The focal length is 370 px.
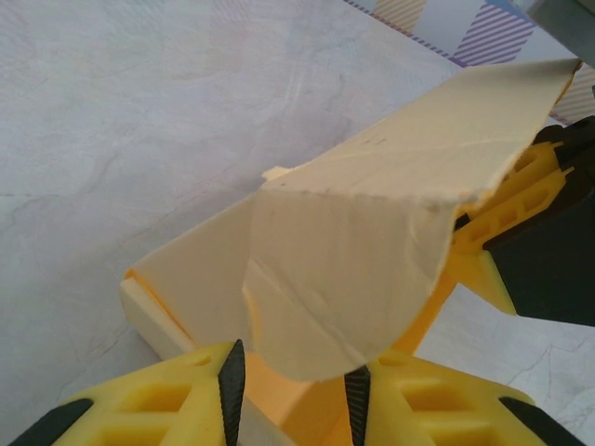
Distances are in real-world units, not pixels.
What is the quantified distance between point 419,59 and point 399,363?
21.90 inches

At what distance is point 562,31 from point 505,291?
0.288 feet

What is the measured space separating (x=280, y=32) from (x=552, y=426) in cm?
49.8

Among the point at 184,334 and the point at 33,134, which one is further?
the point at 33,134

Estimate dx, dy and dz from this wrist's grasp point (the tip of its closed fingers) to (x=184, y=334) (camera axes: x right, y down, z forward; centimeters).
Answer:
(-4.0, 0.5, 4.0)

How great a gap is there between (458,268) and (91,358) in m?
0.164

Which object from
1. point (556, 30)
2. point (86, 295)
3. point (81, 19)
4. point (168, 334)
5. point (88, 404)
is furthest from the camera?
point (81, 19)

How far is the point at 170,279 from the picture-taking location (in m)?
0.138

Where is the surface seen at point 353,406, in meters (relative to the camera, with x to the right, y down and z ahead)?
(0.015, 0.043, 0.086)

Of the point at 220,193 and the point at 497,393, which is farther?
the point at 220,193

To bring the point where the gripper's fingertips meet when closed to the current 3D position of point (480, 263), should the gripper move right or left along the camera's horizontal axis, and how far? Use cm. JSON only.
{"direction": "right", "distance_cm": 7.0}

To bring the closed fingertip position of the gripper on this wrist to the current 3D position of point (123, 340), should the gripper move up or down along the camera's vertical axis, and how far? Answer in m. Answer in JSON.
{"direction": "down", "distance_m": 0.019}

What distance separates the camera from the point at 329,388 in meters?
0.179

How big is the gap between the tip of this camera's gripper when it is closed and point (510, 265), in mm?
89

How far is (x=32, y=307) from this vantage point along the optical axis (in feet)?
0.556

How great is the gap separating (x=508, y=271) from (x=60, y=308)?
194 millimetres

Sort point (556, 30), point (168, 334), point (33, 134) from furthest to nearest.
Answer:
point (33, 134) → point (168, 334) → point (556, 30)

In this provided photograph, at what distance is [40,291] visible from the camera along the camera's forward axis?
0.175 m

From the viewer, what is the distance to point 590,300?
0.412 feet

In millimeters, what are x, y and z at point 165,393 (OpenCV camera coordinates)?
(-24, 32, 69)

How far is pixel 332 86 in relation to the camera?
0.399 m

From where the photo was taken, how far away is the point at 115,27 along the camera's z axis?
369mm

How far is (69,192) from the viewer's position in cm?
21.8

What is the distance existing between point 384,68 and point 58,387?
47.4 cm

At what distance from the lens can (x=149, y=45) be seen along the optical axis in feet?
1.183

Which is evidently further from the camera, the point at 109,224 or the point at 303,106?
the point at 303,106

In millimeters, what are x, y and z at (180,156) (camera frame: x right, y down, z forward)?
(-81, -49, 264)
